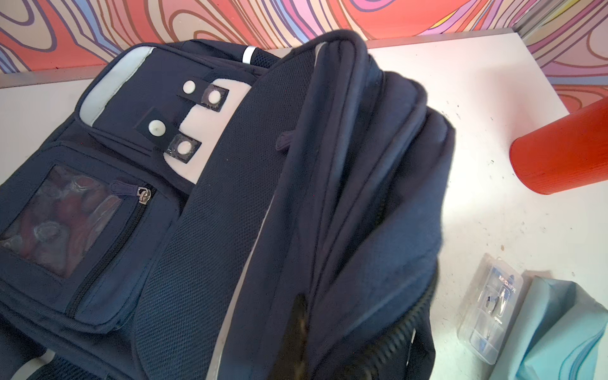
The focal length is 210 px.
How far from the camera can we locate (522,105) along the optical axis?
43.0 centimetres

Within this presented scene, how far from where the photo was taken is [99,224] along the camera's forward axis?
0.209 m

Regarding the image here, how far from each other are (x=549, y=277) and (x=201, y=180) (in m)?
0.507

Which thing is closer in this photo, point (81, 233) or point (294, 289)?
point (294, 289)

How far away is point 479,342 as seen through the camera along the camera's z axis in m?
0.271

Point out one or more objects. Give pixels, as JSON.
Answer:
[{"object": "backpack", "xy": [296, 197]}]

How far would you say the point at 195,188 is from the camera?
178mm

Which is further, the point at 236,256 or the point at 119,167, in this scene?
the point at 119,167

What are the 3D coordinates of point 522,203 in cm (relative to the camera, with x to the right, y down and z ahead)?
(37.1, 2.6, 36.0)

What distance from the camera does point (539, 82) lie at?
46.0 centimetres

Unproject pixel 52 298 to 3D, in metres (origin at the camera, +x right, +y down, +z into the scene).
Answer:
(-0.224, 0.093, 0.188)

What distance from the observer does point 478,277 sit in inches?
12.16

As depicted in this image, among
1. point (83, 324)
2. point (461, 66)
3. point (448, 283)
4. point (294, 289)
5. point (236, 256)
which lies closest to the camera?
point (294, 289)

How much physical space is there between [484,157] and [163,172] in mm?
496

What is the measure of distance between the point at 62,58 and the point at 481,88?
71.2 cm

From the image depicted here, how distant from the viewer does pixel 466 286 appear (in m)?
0.302

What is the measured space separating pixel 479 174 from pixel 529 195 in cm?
9.7

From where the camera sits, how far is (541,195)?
37.1 cm
